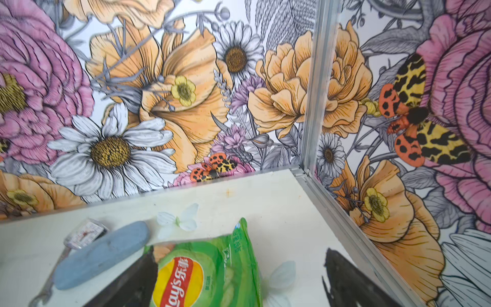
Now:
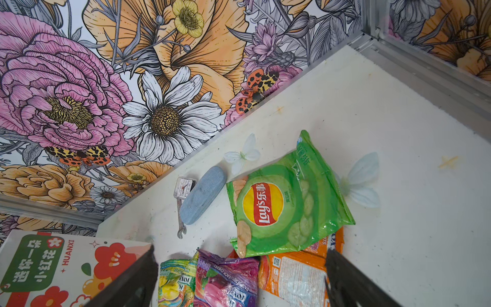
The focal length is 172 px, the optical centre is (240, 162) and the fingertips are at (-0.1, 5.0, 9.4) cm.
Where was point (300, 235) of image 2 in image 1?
out of view
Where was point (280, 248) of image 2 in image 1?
out of view
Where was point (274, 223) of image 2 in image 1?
out of view
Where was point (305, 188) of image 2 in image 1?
[228, 277]
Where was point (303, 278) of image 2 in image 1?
out of view
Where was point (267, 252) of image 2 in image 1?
out of view
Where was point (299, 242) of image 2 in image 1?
out of view
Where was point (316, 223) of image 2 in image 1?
out of view
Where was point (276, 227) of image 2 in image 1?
out of view
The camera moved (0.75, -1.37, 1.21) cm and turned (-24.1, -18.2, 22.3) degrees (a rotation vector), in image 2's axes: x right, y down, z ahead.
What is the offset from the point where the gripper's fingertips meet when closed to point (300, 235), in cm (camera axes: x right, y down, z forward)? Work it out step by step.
Same point in image 1: out of view, so can't triangulate
Depth ≈ 25.9 cm
Right of the camera ≈ 9.0 cm
Down from the camera ≈ 10.2 cm
From the fingertips = (right, down, depth) − fingertips = (9.0, 10.2, 25.9) − (-0.1, 5.0, 9.4) = (9.1, 5.2, 16.5) cm
If I closed now, would that point be between the fingertips? no
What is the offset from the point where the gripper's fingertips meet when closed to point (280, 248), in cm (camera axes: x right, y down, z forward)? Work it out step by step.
Same point in image 1: out of view, so can't triangulate
Depth ≈ 26.3 cm
Right of the camera ≈ 6.1 cm
Down from the camera ≈ 12.2 cm
From the fingertips = (right, down, depth) − fingertips = (6.1, 12.2, 26.3) − (-0.1, 5.0, 9.4) = (6.2, 7.2, 16.9) cm
If I closed now, would that point be between the fingertips? no
